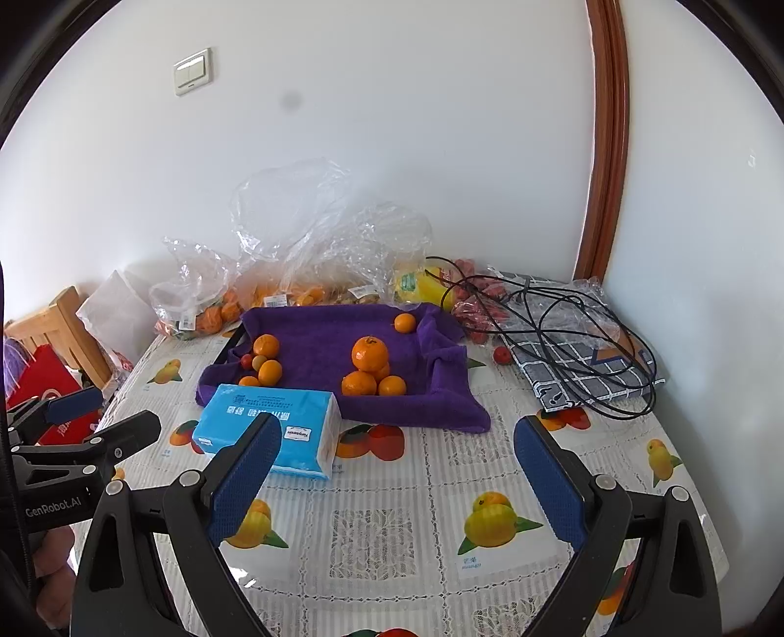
<question>If image x increased to the left instead, would the x of the red fruit at (502, 355) minus the x of the blue tissue pack be negative or positive?
a) negative
b) positive</question>
<answer>a)</answer>
<question>To stack the red fruit at (502, 355) on top of the tangerine at (368, 355), which way across the picture must the red fruit at (502, 355) be moved, left or right?
a) right
b) left</question>
<answer>b)</answer>
